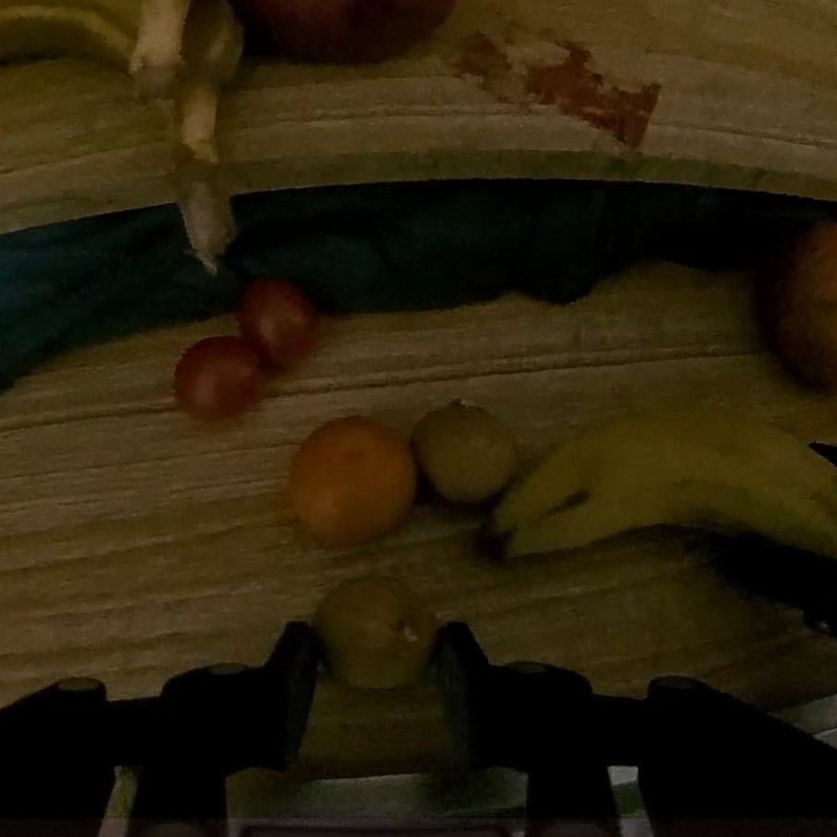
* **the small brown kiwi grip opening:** 2.5 cm.
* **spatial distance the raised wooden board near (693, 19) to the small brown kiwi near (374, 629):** 24.5 cm.
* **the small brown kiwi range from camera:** 14.5 cm.
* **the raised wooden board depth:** 19.8 cm.
